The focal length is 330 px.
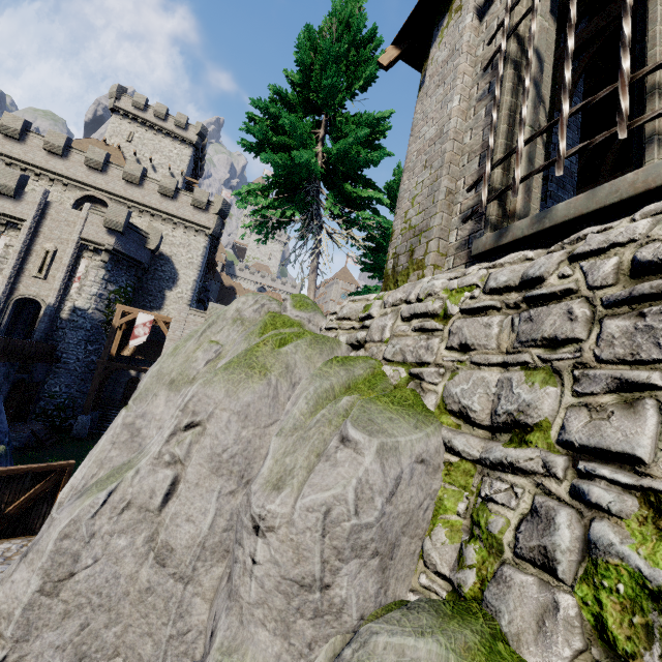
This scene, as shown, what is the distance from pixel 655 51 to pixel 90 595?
19.1ft

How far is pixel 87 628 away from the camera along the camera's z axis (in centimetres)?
236

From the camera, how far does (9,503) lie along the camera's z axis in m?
8.59

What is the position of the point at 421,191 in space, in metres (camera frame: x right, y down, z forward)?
(1.34, -2.05, 4.89)

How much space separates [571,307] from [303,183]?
10.8 meters

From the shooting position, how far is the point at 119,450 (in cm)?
579

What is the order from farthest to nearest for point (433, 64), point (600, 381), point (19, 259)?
point (19, 259)
point (433, 64)
point (600, 381)

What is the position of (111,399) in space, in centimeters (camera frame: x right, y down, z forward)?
(-1915, 599, 2884)

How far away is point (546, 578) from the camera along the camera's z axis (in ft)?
5.49

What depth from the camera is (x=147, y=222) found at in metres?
31.4

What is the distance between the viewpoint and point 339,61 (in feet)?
32.5

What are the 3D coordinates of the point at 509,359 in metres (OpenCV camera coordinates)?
(1.33, 0.21, 2.47)

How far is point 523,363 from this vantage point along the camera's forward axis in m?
2.33

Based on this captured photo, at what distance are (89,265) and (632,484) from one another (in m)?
32.2

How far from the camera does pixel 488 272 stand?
3.17m

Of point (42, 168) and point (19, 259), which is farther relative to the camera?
point (42, 168)

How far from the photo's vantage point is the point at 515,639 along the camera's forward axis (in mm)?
1629

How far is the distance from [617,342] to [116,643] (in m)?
3.88

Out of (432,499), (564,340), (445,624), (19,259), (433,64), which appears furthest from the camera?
(19,259)

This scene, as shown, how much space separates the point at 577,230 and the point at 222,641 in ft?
13.0

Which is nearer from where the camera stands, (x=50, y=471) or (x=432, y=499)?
(x=432, y=499)

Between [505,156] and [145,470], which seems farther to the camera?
[505,156]

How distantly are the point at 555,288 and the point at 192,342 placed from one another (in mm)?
6989
